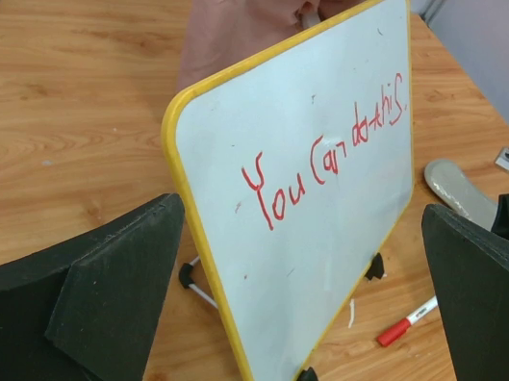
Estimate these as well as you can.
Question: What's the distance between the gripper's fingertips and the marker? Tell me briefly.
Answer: The distance separating the marker from the fingertips is 35.9 cm.

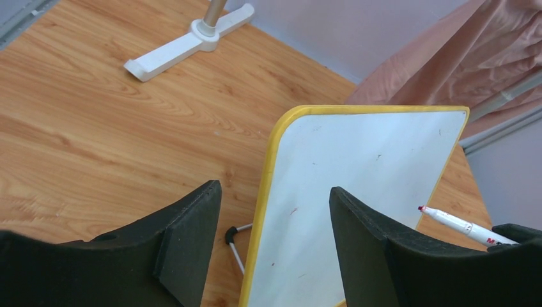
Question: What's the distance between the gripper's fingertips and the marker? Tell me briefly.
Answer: The distance separating the marker from the fingertips is 12.8 cm.

